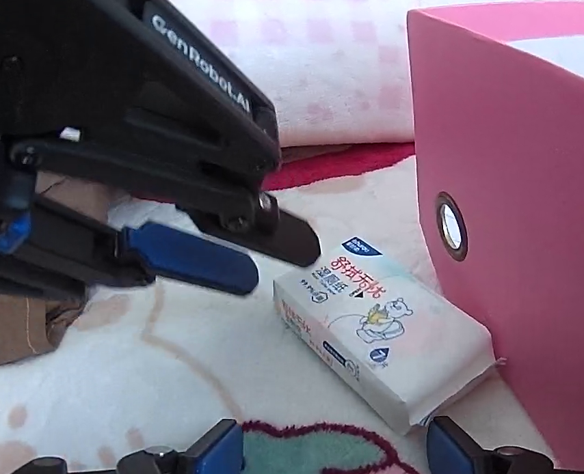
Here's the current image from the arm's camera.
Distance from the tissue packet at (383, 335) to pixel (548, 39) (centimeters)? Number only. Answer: 13.4
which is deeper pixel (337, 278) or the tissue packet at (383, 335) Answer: pixel (337, 278)
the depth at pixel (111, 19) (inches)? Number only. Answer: 3.1
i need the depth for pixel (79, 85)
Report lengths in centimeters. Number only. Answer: 9.0
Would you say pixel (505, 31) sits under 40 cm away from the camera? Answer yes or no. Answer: Yes.
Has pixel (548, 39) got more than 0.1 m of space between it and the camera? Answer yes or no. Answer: Yes.
